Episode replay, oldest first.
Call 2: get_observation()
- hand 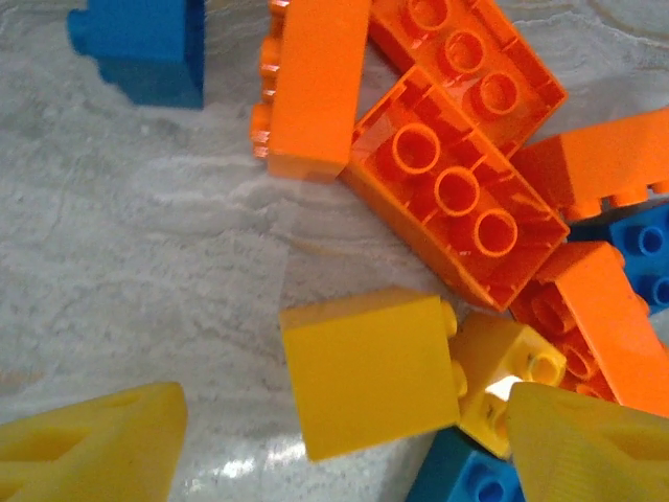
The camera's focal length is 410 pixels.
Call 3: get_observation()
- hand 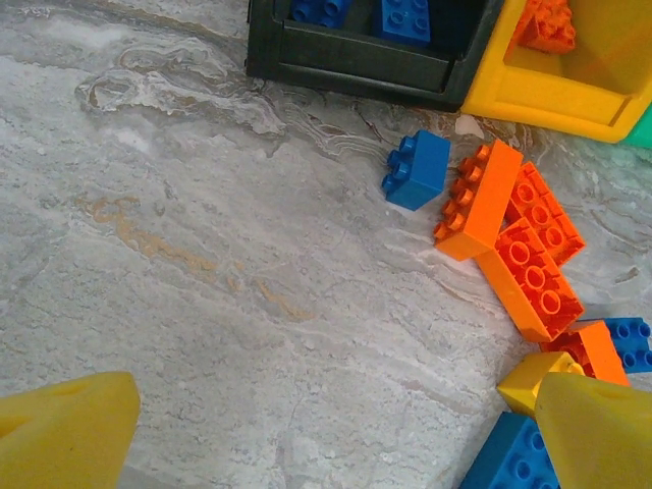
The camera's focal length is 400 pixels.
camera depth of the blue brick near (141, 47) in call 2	8.6 cm.
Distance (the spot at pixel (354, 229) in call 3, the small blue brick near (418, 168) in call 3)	4.7 cm.
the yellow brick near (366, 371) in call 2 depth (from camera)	9.5 cm.
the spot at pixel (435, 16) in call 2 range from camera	12.2 cm.
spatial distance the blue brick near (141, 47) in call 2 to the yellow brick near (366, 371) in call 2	8.6 cm.
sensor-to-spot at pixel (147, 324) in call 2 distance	11.6 cm.
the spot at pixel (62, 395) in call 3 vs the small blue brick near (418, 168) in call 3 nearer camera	The spot at pixel (62, 395) in call 3.
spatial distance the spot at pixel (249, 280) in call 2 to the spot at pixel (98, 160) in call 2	5.3 cm.
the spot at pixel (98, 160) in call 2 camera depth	11.3 cm.
